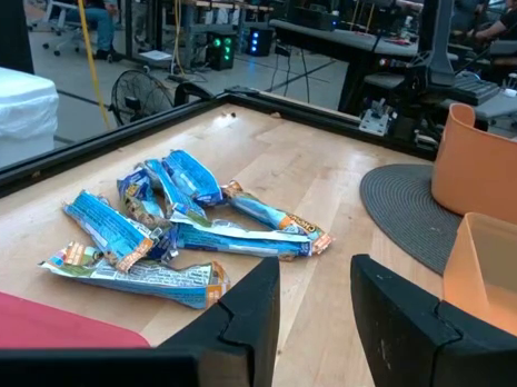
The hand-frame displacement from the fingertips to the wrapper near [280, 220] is 1.0 cm left, 8.3 cm down and 23.6 cm forward.
